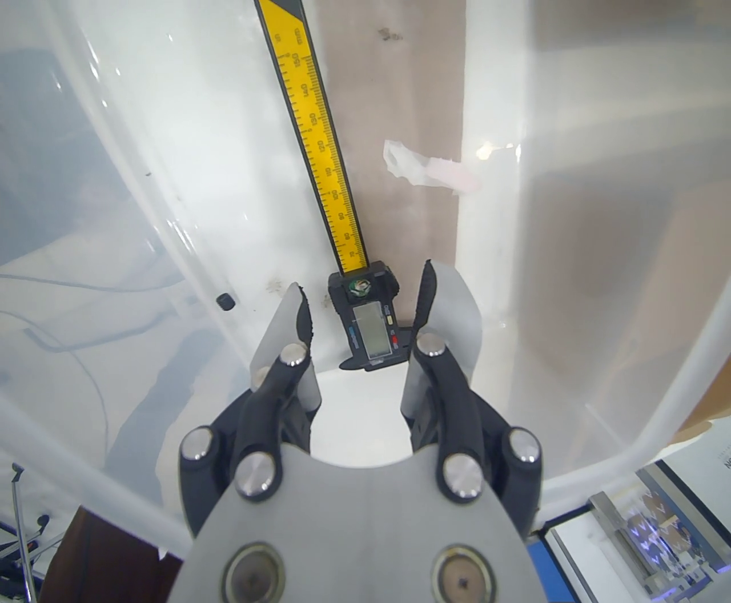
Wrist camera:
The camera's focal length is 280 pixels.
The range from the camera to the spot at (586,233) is 110 mm.
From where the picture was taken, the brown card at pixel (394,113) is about 114 mm away.
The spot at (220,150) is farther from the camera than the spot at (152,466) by 24 mm.
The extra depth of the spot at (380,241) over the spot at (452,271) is 34 mm.
